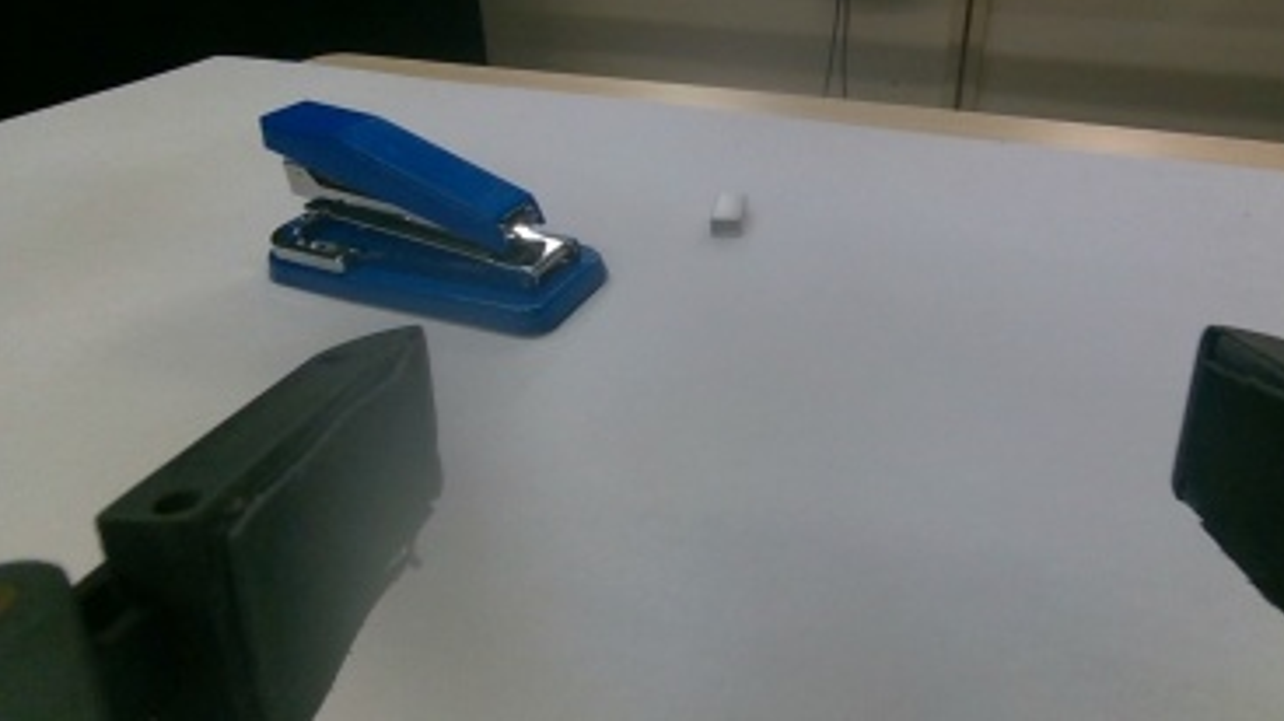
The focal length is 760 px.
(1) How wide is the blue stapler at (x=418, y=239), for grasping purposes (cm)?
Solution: 5.8 cm.
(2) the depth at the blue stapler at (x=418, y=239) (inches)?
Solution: 10.9 in.
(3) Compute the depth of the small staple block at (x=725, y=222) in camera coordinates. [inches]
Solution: 12.3 in.
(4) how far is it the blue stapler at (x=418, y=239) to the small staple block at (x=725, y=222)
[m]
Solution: 0.118 m.
